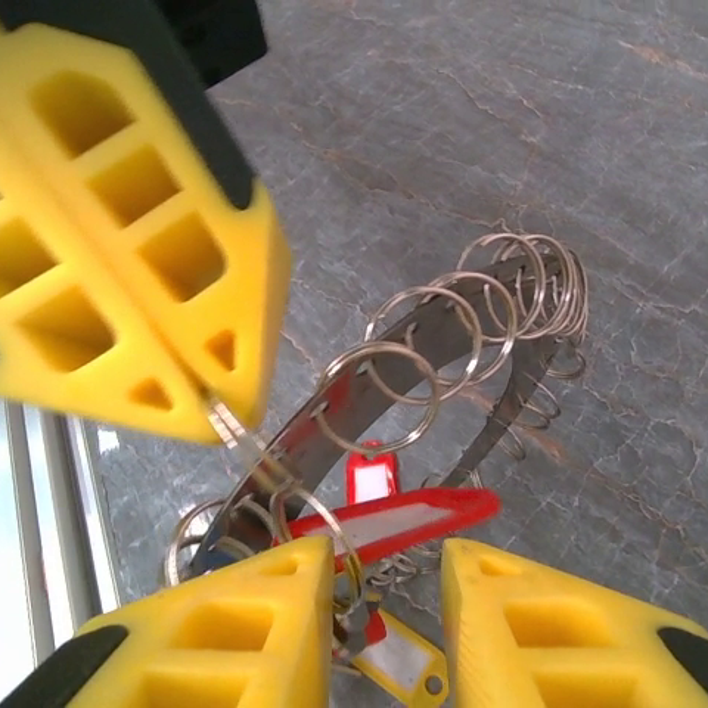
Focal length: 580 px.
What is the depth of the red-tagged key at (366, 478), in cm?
25.5
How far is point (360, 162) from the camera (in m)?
0.357
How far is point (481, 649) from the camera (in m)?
0.062
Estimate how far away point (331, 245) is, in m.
0.327
